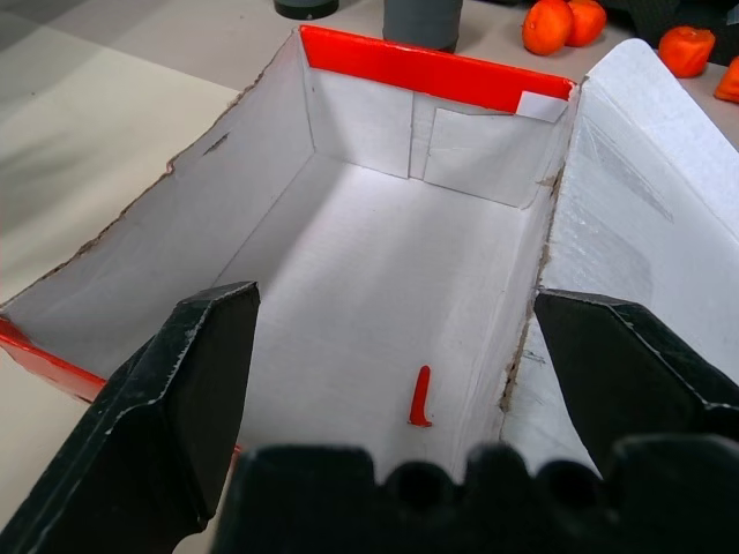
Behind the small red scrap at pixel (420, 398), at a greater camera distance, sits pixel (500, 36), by 0.216 metres.
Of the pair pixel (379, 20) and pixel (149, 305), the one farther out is pixel (379, 20).
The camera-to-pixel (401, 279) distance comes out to 0.245 metres.
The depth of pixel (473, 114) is 0.246 metres.
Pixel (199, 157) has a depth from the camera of 0.218 metres.
